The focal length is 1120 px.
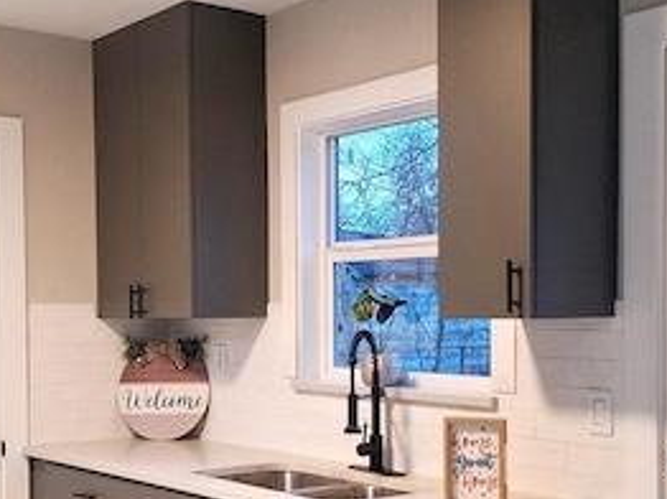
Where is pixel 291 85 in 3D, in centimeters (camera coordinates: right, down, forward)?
(-15, -56, 391)

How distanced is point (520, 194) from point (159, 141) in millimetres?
1687

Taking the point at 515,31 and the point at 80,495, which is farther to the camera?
the point at 80,495

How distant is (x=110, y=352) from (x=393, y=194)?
4.56ft

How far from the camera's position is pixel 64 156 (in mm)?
4277

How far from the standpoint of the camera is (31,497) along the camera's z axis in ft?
13.3

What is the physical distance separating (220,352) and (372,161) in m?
1.01

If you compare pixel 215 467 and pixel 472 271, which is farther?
pixel 215 467

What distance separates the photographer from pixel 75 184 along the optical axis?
4297 millimetres

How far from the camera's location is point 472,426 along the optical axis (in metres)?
2.82

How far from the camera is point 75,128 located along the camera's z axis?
14.2 feet

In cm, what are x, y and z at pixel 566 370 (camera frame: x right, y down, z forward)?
(61, 32, 294)

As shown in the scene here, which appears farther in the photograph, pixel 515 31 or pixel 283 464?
pixel 283 464

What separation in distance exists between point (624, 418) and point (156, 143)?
77.9 inches

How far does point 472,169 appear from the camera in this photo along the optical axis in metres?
2.82

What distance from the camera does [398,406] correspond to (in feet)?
11.3

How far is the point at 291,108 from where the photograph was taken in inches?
153

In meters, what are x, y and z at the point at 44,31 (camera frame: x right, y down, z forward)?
(-1.09, -0.81, 4.24)

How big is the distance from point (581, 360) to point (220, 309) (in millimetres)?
1423

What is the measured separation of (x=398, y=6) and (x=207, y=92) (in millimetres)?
771

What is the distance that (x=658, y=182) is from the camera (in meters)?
2.75
